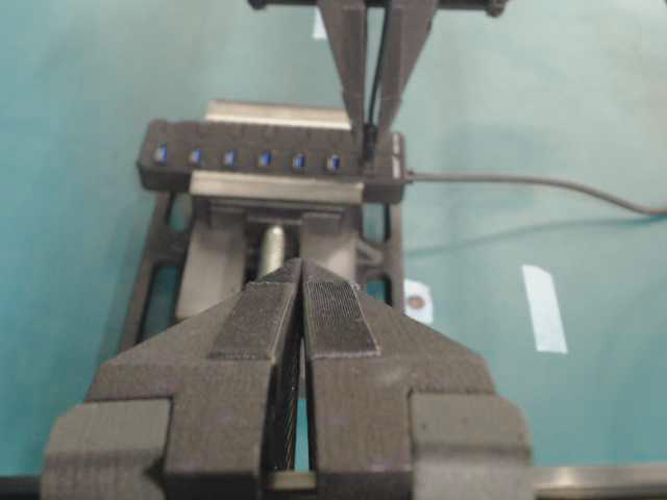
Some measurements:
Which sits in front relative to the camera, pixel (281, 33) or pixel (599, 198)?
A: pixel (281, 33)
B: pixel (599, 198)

B

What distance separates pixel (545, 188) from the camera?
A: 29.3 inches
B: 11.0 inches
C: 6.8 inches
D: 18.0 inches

D

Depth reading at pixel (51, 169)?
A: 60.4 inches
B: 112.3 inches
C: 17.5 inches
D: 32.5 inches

C

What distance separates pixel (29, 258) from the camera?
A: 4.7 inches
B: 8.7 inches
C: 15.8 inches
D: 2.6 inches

C

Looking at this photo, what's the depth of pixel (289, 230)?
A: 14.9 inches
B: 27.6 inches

A

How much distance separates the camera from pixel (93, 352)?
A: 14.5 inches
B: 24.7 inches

A

